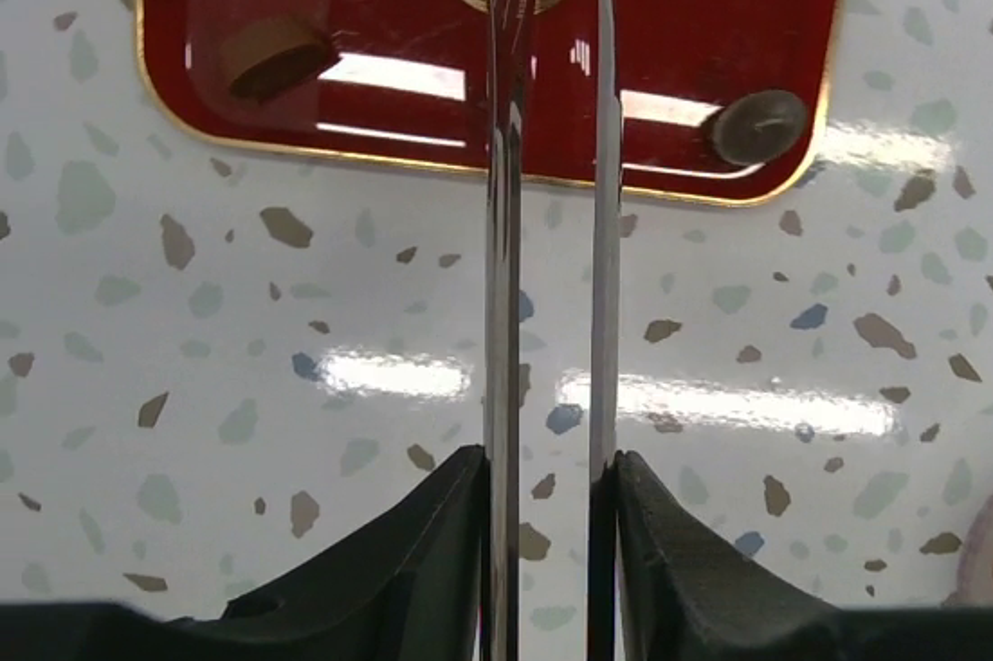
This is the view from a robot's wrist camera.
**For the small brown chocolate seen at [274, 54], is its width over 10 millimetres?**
yes

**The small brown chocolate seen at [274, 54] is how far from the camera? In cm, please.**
23.2 centimetres

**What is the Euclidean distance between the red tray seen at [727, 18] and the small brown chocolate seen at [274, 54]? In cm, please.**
16.0 centimetres

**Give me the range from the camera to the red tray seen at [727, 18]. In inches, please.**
10.2 inches

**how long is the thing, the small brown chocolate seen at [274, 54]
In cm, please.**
3.4 centimetres

